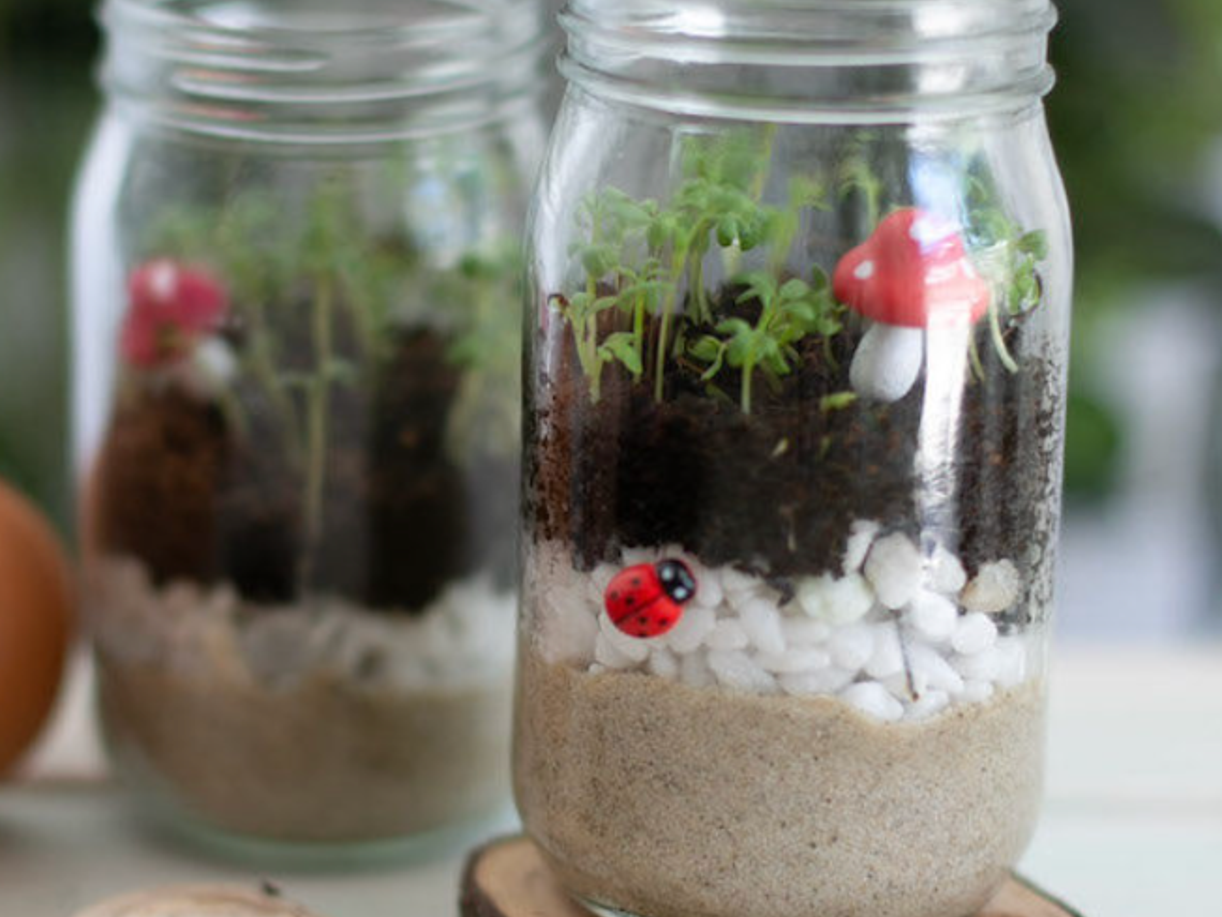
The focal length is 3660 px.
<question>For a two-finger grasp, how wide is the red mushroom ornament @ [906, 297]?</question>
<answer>0.024m</answer>
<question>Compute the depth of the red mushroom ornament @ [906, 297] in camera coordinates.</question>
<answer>0.572m</answer>
